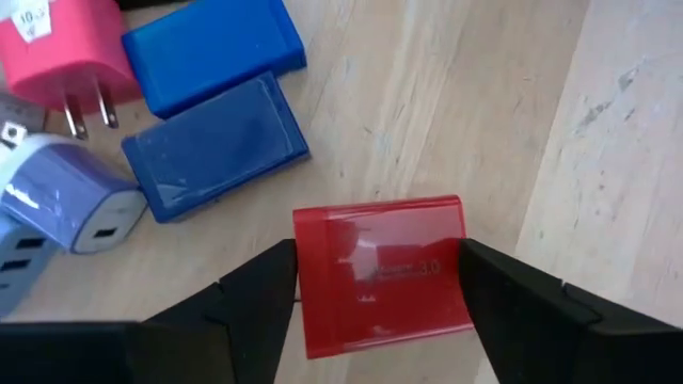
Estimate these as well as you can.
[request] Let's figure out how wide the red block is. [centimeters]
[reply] 4.6 cm.
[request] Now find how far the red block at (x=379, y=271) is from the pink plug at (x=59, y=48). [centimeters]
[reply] 11.4 cm.
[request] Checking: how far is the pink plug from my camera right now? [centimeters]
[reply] 10.0 cm.
